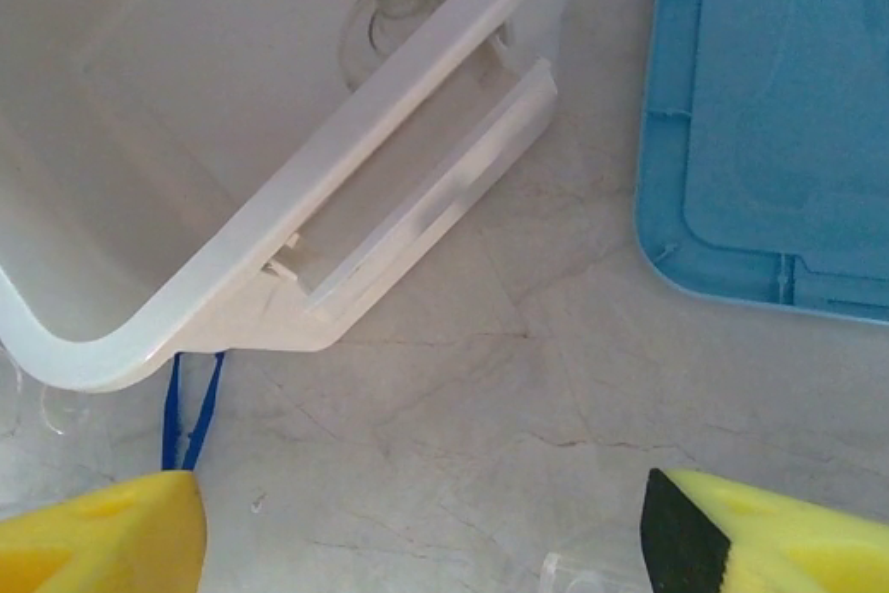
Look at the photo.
[request] how far ahead of the gripper tips is the white bin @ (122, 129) along its axis
A: 15.9 centimeters
B: 33.7 centimeters
[reply] B
[request] Does the end effector need a leftward or rightward shift to align with the white bin?
A: right
B: left
[reply] B
